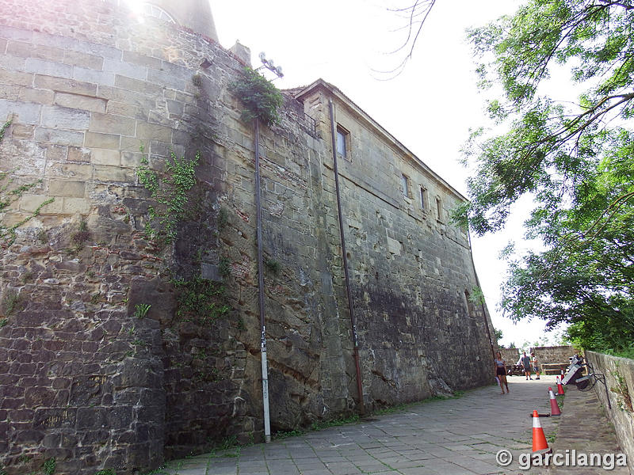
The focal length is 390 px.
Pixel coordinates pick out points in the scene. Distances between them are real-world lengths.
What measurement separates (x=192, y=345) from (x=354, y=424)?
3.67 meters

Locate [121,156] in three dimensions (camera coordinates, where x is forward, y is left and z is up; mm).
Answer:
(5539, 2755, 1146)

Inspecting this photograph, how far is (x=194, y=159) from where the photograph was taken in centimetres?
622

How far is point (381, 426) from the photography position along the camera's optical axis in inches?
279

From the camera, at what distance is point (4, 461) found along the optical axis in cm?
393

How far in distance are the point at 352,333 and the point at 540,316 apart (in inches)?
183

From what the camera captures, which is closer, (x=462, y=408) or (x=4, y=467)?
(x=4, y=467)

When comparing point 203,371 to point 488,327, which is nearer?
point 203,371

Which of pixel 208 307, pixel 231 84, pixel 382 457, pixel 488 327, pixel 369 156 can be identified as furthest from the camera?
pixel 488 327

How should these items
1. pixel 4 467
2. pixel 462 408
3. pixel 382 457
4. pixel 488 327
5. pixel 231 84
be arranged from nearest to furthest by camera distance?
pixel 4 467 < pixel 382 457 < pixel 231 84 < pixel 462 408 < pixel 488 327

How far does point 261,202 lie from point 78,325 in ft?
12.2

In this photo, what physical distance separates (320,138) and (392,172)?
13.4 ft

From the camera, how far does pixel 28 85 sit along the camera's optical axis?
5246mm

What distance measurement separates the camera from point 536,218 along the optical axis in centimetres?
966

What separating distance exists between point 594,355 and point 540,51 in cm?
547

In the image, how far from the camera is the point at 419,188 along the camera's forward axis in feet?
49.9

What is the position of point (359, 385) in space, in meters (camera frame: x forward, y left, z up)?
(8.46, -0.91, -3.18)

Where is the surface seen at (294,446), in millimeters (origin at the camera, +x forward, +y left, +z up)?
(5516, 317, -2933)

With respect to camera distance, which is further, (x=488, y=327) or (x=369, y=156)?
(x=488, y=327)

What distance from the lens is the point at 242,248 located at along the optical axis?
667 centimetres

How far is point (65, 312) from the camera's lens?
4.67 m

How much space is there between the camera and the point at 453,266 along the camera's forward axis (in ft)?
53.9

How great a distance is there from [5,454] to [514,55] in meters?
9.16
